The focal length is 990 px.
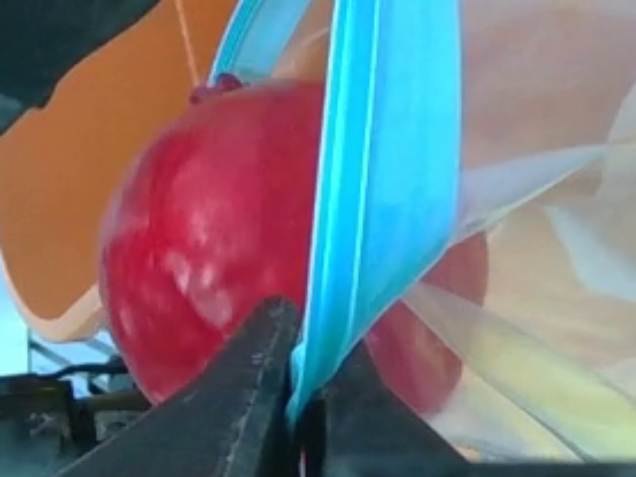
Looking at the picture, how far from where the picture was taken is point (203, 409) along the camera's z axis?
103 millimetres

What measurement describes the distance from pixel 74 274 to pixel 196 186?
0.242 meters

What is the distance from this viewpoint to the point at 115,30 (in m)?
0.189

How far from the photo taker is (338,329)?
0.377ft

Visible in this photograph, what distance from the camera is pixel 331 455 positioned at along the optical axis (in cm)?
8.7

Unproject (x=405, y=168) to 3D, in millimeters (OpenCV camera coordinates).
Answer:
(11, -9, 122)

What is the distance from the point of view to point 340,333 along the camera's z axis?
0.115m

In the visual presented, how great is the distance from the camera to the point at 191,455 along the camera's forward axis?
0.090 metres

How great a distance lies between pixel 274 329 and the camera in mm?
132

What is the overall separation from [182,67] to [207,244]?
11.83 inches

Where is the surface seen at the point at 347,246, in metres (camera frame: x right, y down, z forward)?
(0.004, 0.001, 0.117)

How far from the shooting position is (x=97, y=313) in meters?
0.375
